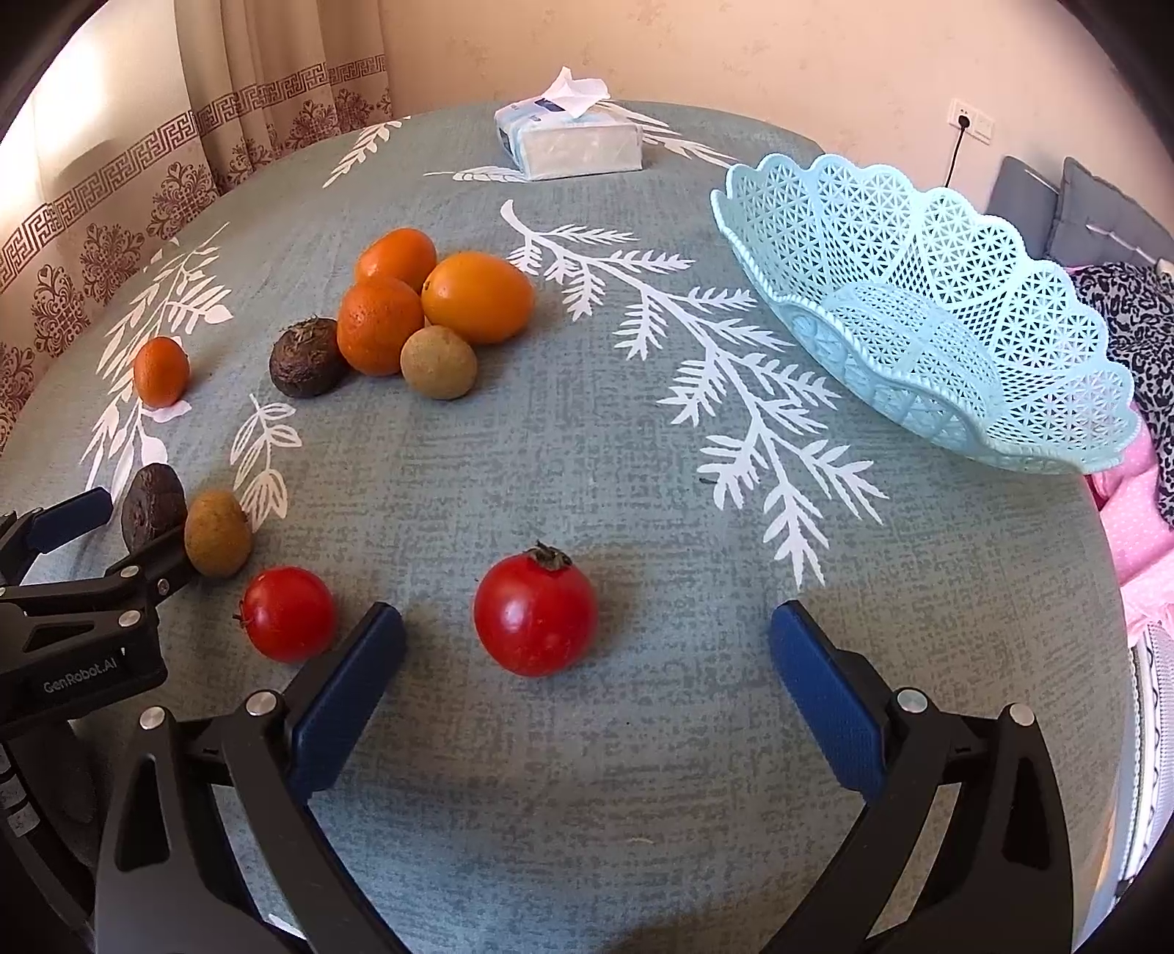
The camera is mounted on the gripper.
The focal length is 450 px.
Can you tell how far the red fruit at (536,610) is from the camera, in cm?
9.2 cm
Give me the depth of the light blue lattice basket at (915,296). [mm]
184 mm
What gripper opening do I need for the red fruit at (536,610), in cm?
2.8 cm
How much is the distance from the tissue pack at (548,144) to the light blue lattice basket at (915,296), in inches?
10.1 in
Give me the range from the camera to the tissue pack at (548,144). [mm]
251 mm
